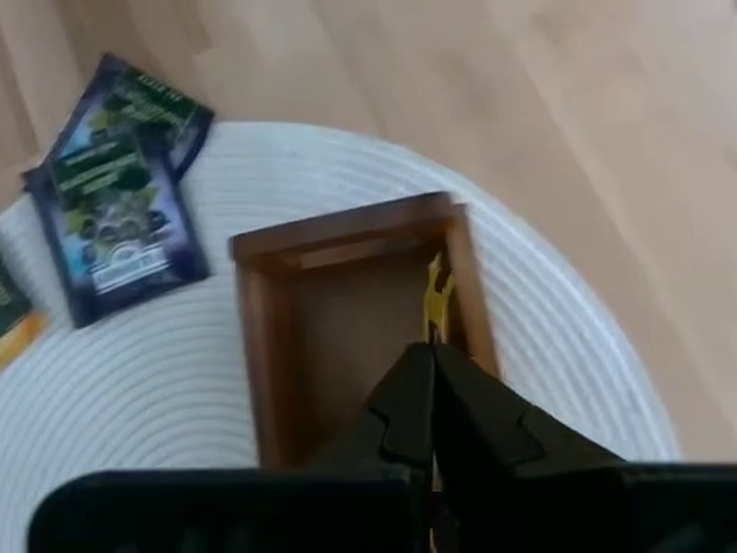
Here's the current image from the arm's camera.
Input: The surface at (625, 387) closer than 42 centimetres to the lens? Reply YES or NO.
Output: YES.
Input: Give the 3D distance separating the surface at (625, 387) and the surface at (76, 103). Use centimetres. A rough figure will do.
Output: They're about 29 centimetres apart.
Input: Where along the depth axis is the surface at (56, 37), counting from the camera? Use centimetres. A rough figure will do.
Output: About 27 centimetres.
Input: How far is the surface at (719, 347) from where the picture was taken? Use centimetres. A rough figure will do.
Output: Maybe 18 centimetres.
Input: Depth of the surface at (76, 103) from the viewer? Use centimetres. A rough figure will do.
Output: I'd say 26 centimetres.
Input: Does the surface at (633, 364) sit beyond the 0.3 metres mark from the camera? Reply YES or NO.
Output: NO.
